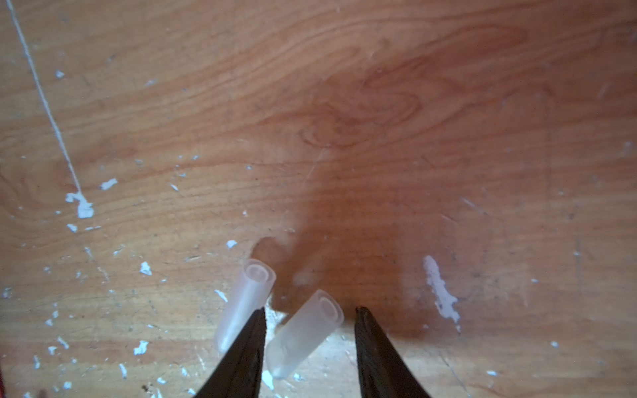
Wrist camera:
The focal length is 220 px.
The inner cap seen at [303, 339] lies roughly 0.8 centimeters from the fingertips.
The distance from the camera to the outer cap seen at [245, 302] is 9.6 centimeters.
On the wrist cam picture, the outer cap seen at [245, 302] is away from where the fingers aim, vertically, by 0.5 centimeters up.
